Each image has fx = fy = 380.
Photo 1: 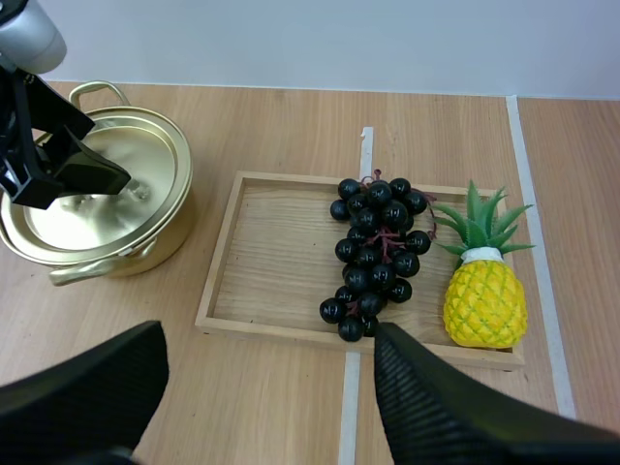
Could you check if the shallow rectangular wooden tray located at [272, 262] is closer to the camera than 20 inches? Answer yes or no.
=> Yes.
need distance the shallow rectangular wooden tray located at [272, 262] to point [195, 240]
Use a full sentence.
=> A straight line from the shallow rectangular wooden tray located at [272, 262] to point [195, 240] would be 3.4 inches long.
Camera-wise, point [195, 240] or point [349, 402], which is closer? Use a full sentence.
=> In the comparison between point [195, 240] and point [349, 402], the closer to the camera is point [349, 402].
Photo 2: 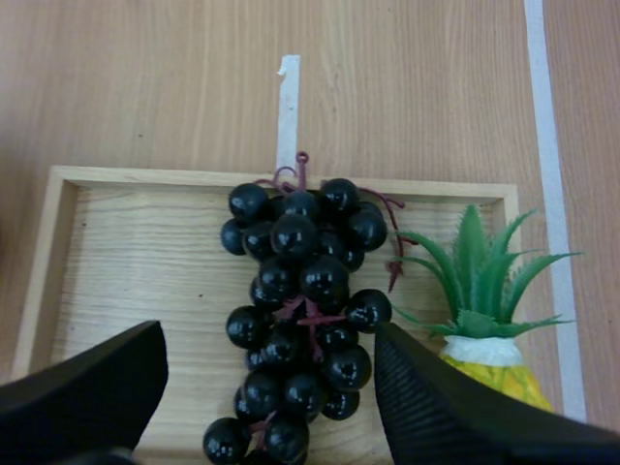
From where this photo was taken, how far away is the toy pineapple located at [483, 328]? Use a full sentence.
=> Along the camera's viewing axis, the toy pineapple located at [483, 328] is 6.2 inches out.
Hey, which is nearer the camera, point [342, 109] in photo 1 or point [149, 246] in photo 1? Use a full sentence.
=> Between point [149, 246] in photo 1 and point [342, 109] in photo 1, the nearer to the camera turns out to be point [149, 246] in photo 1.
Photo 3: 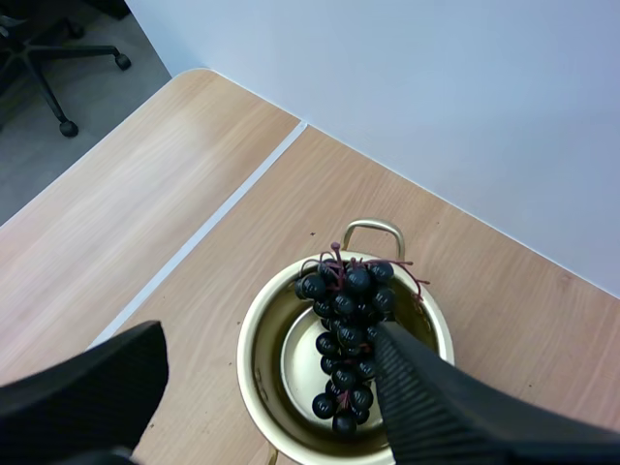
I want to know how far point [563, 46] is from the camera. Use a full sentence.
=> The range from the camera to point [563, 46] is 8.3 inches.
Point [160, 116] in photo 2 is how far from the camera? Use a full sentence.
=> Point [160, 116] in photo 2 is at a depth of 9.5 inches.
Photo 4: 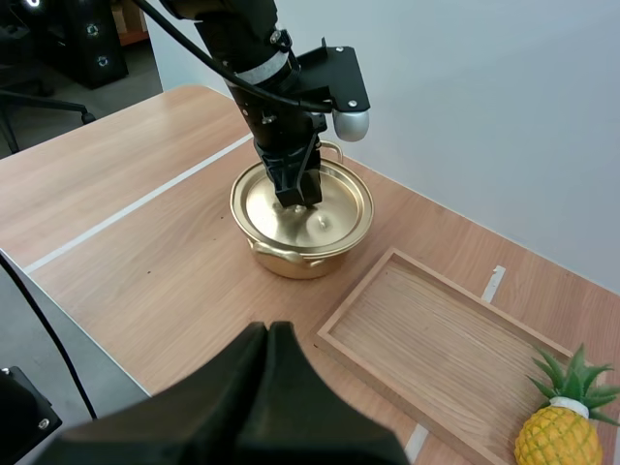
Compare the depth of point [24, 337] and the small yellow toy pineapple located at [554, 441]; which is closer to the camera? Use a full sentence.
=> Comparing point [24, 337] and the small yellow toy pineapple located at [554, 441], the smaller distance from the camera belongs to the small yellow toy pineapple located at [554, 441].
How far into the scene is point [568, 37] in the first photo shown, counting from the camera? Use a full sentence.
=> Point [568, 37] in the first photo shown lies at roughly 14.6 inches from the camera.
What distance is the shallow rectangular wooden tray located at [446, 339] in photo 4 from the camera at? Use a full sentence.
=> The distance from the camera to the shallow rectangular wooden tray located at [446, 339] in photo 4 is 16.3 inches.
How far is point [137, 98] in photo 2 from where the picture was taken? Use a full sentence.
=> The camera sees point [137, 98] in photo 2 at a depth of 9.6 inches.
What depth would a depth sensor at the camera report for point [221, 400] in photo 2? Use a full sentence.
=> The camera is separated from point [221, 400] in photo 2 by 7.9 inches.
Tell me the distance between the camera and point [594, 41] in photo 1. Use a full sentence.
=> From the look of it, point [594, 41] in photo 1 is 14.6 inches from the camera.
